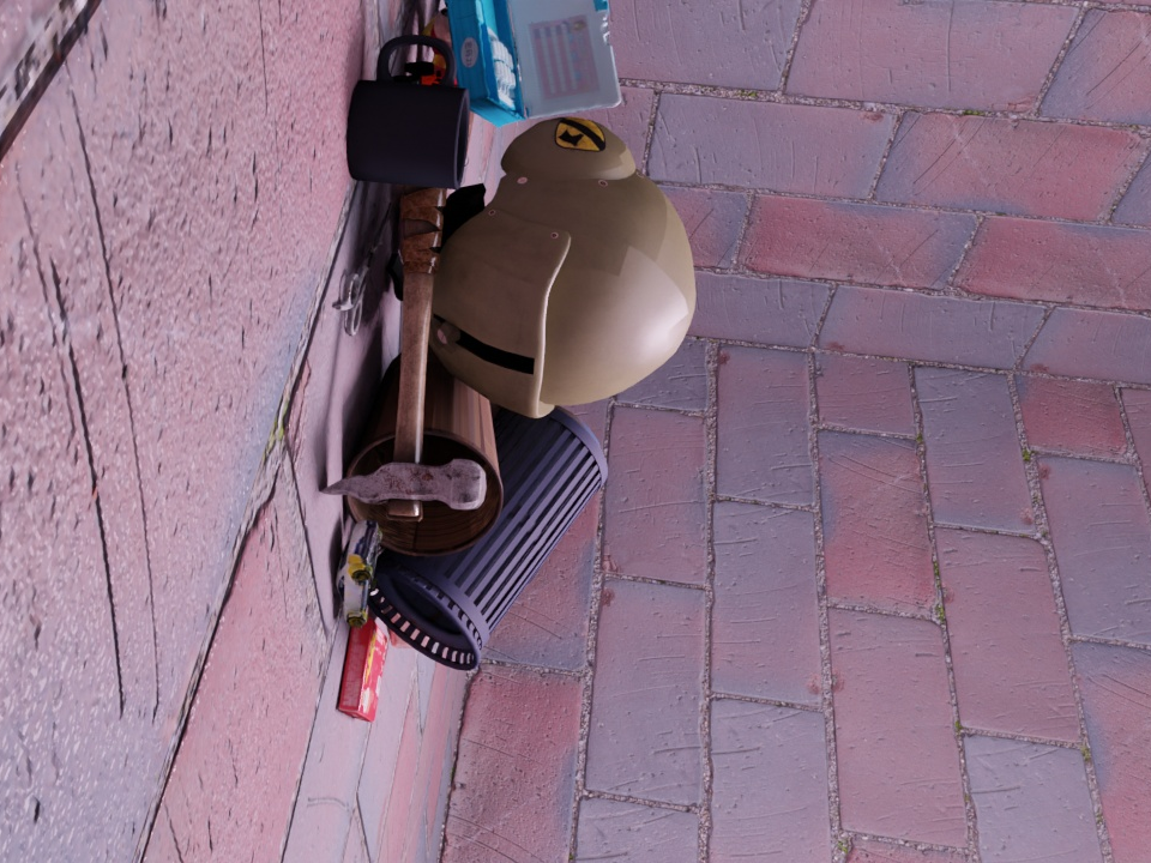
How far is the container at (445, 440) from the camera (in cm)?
97.9
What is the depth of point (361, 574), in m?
0.921
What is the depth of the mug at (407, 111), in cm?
79.4
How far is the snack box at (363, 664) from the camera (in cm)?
108.5
